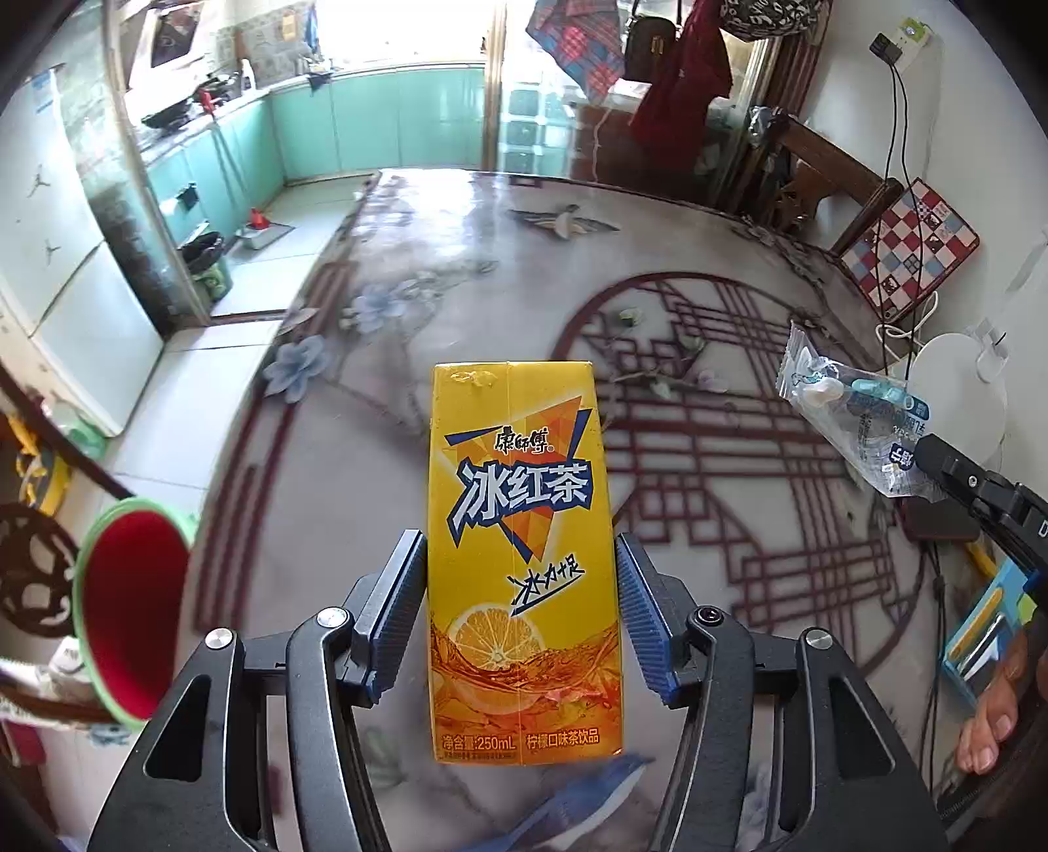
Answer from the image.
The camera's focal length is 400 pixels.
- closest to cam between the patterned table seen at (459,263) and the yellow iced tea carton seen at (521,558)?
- The yellow iced tea carton
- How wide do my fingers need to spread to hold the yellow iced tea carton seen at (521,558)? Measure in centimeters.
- 5.3 centimeters
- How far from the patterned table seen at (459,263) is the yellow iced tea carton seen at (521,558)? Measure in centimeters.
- 32.9 centimeters
